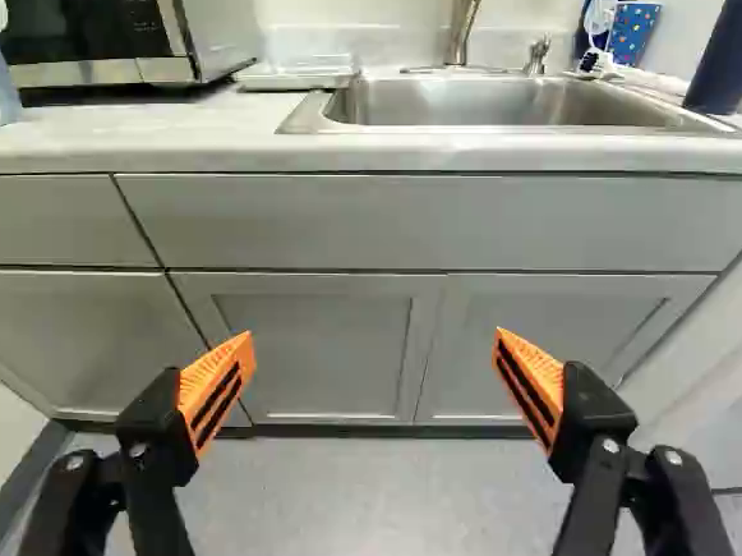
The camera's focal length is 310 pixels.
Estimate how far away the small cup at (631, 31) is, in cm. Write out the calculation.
Physical size ~ 7.9 cm
Opposite edges: (613, 27), (650, 36)
Size in the image = sqrt((650 - 613)**2 + (36 - 27)**2) = 38 px
Depth = focal length * physical size / size in the image = 310 * 7.9 / 38 = 64.4 cm
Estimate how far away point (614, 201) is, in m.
0.402
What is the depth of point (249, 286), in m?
0.489
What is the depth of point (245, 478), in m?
0.833
